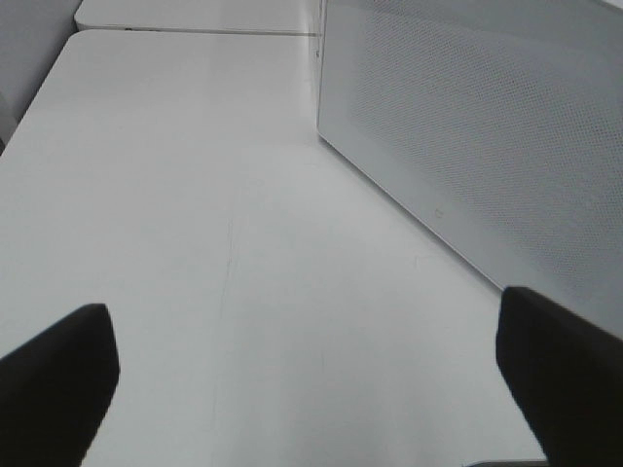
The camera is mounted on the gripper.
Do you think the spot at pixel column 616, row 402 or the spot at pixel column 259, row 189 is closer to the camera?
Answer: the spot at pixel column 616, row 402
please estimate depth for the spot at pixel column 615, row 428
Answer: 8.1 centimeters
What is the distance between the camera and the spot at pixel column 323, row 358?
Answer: 39.1 centimeters
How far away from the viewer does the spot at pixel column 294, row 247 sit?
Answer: 46.6 centimeters
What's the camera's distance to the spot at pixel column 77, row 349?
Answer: 10.2 centimeters
